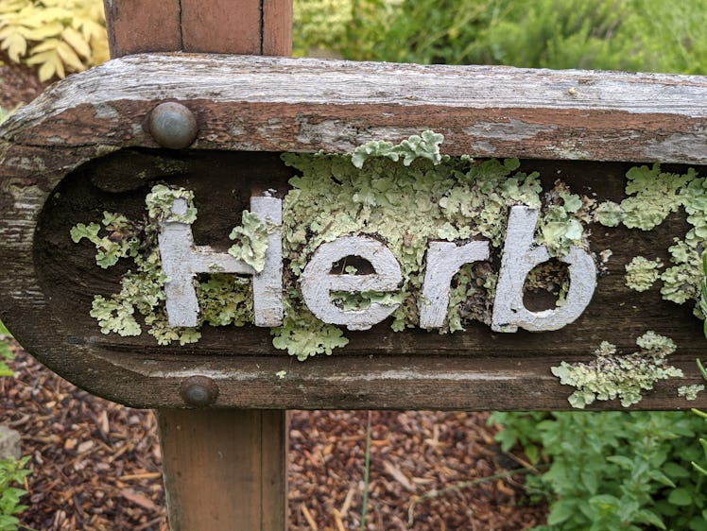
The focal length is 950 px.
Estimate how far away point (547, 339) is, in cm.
56.7
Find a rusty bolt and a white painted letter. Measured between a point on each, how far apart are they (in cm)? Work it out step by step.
Rusty bolt: at (173, 126), depth ≈ 47.6 cm
White painted letter: at (216, 262), depth ≈ 51.6 cm
Difference across the image ≈ 7.0 cm
Depth difference = 51.6 - 47.6 = 4.0 cm
Straight-line distance = sqrt(difference across the image^2 + depth difference^2) = sqrt(7.0^2 + 4.0^2) = 8.1 cm
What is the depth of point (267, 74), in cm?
48.7
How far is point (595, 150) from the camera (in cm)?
50.3
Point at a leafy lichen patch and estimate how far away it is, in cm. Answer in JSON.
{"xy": [619, 371], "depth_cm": 56.8}
